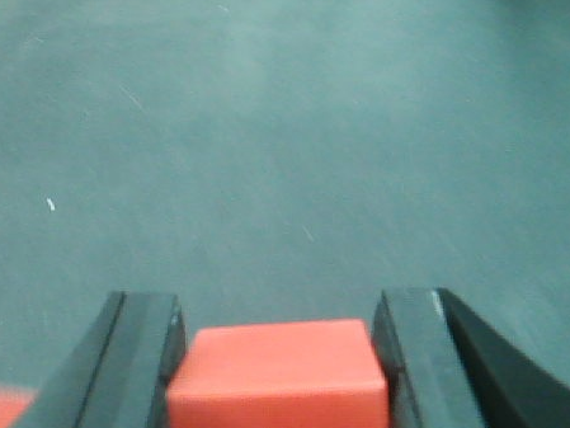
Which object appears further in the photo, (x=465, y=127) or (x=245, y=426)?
(x=465, y=127)

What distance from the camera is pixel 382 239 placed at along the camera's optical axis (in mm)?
470

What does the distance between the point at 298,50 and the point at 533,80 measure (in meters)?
0.234

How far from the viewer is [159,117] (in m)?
0.592

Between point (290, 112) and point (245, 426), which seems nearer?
point (245, 426)

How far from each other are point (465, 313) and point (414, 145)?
1.479ft

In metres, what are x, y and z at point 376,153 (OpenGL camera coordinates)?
(0.078, 0.052, -0.537)

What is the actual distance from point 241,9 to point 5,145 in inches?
12.33

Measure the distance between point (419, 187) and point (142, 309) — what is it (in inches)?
16.70

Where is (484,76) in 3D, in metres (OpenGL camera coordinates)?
(0.192, 0.132, -0.602)

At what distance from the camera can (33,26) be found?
28.85 inches

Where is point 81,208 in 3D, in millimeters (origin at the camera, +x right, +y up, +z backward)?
(-166, 4, -512)

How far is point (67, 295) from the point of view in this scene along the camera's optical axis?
0.453 meters

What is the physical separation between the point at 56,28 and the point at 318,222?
445 millimetres

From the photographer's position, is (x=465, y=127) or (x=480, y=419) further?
(x=465, y=127)

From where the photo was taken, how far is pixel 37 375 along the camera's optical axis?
0.410 m

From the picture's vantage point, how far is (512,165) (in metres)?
0.517

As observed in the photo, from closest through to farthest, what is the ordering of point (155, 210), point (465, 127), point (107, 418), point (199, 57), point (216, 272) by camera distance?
point (107, 418) → point (216, 272) → point (155, 210) → point (465, 127) → point (199, 57)

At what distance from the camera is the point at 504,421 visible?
81 millimetres

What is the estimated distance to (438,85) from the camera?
59.7 cm

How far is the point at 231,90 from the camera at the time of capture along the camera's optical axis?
2.019 ft

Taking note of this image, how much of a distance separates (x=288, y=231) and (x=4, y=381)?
0.709 ft

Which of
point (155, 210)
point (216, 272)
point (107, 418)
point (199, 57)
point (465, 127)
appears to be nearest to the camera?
point (107, 418)
